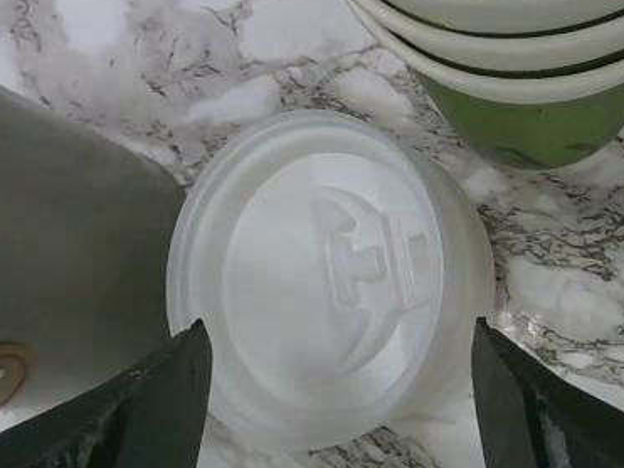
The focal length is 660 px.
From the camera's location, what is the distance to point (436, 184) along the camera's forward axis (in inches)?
6.98

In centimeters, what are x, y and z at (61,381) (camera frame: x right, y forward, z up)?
(-7.8, 21.0, -4.6)

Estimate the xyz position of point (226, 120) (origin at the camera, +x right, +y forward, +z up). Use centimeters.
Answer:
(-3.4, 27.0, 4.5)

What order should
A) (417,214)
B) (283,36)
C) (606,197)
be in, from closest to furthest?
(417,214) < (606,197) < (283,36)

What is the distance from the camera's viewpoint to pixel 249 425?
19.1cm

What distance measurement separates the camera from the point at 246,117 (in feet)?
0.879

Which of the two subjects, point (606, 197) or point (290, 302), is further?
point (606, 197)

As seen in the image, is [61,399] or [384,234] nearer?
[384,234]

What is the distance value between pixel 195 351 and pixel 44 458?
2.42 inches

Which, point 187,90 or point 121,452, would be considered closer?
point 121,452

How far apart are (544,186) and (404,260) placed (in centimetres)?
7.3

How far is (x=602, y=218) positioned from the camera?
0.216m

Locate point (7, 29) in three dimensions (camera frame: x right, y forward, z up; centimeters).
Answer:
(-13.9, 31.6, 9.3)

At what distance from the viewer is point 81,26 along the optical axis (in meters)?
0.303

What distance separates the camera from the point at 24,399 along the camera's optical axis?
205mm

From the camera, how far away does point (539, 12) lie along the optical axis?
98mm

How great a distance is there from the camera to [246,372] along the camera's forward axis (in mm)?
194

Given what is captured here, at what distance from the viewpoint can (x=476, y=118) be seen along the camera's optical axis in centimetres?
16.7

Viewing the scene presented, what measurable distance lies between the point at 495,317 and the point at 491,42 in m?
0.131

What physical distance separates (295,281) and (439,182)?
0.169 feet

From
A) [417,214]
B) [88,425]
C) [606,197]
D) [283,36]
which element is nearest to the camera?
[88,425]

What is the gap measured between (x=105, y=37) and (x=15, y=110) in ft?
0.370

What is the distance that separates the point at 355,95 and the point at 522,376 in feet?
0.542
